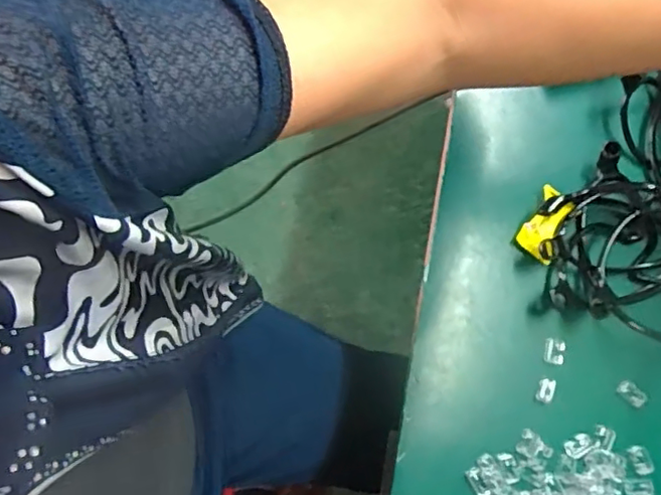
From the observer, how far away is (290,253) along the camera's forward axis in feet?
3.72

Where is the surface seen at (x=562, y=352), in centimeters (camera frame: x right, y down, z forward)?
(15.9, 7.2, 40.4)

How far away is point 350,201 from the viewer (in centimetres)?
118.1

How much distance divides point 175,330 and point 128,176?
17.3 centimetres

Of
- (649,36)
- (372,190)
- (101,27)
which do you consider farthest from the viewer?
(372,190)

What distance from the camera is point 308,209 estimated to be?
1.17 m

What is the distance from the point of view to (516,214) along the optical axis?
1.413 feet

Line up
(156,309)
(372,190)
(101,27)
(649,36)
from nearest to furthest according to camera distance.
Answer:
(101,27), (649,36), (156,309), (372,190)

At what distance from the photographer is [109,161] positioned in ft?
0.67

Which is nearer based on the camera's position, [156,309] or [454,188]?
[156,309]

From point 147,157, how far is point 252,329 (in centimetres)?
35.8

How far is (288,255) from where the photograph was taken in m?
1.13

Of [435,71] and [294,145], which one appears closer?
[435,71]

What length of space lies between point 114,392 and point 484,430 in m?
0.24

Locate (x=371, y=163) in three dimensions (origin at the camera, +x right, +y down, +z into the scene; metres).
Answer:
(0.082, -0.167, 1.179)

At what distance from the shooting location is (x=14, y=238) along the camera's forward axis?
0.644ft

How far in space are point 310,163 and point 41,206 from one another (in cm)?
99.1

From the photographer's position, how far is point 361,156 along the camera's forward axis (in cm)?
118.0

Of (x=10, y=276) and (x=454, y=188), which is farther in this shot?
(x=454, y=188)

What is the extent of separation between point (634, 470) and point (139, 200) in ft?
1.18

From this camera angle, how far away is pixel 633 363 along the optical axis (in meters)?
0.41

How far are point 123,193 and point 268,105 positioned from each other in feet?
0.20

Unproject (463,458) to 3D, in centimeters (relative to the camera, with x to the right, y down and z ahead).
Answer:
(8.8, 13.9, 39.3)
